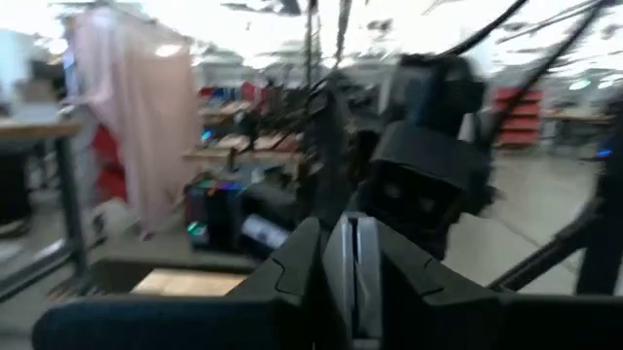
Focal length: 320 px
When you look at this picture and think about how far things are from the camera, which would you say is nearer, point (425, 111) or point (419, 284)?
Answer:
point (419, 284)
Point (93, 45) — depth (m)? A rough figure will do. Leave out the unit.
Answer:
2.2
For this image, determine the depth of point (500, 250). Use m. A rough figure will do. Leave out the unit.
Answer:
2.6
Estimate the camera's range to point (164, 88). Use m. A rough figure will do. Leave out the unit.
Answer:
2.7
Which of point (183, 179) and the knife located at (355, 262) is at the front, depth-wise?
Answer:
knife located at (355, 262)
